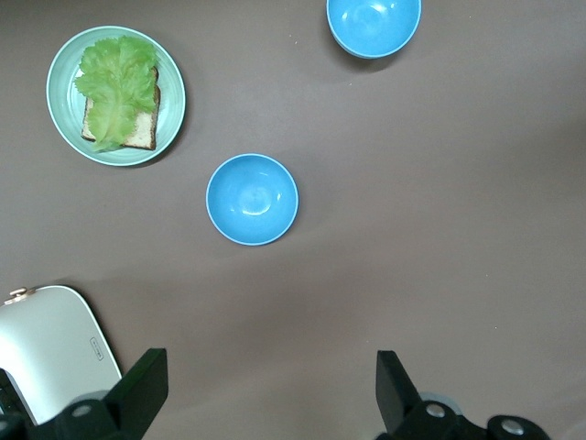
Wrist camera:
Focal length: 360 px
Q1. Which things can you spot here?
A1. Two blue bowls, bread with lettuce on a plate, a silvery-white appliance, black gripper fingers

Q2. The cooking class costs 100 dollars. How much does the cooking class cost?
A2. The cooking class costs 100 dollars.

Q3. How far from the camera would you say the green plate at x=63, y=63 is?
A3. 51.2 cm

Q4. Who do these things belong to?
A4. I can't tell who owns them from the photo.

Q5. How much more distant from the viewpoint is point x=487, y=104 than the white toaster at x=50, y=349?
A5. 10.5 cm

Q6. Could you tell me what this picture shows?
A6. A view from above of a grey-brown surface with two blue bowls, a pale green plate holding bread and lettuce, and a shiny silvery-white appliance, with black gripper fingers at the bottom edge.

